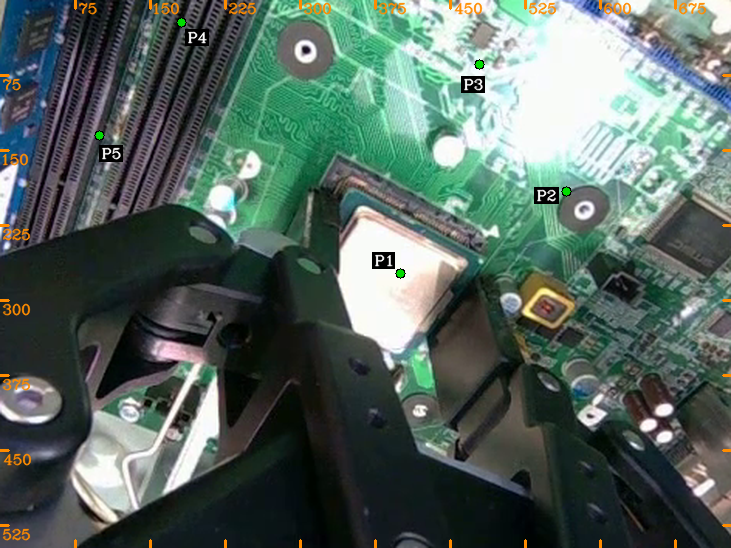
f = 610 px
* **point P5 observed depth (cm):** 13.8
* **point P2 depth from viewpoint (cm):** 15.0
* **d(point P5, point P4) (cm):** 3.2
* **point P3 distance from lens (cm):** 13.5
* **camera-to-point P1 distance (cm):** 15.3
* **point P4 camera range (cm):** 12.8
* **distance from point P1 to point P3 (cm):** 5.1
